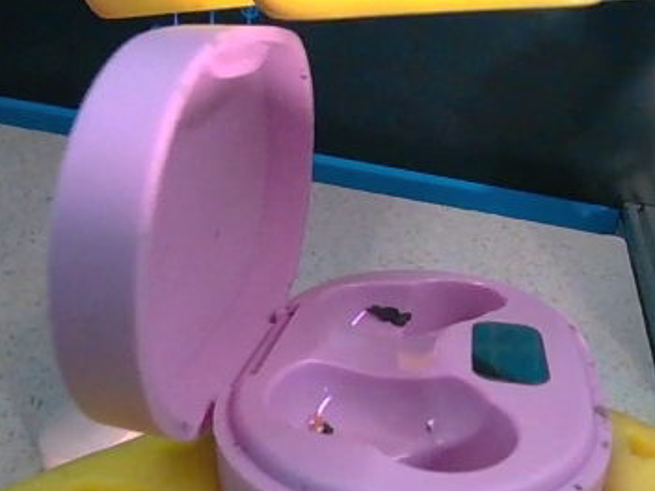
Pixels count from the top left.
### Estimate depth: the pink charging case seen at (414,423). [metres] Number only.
0.071

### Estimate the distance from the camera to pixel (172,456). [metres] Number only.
0.077

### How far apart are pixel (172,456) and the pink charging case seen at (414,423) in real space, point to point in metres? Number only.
0.025

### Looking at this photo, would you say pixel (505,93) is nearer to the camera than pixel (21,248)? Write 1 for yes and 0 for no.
0

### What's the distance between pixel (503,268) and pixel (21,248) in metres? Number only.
0.359

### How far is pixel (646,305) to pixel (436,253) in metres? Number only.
0.166

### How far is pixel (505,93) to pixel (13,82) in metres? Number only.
0.515

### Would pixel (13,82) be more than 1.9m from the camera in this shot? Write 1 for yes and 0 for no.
0

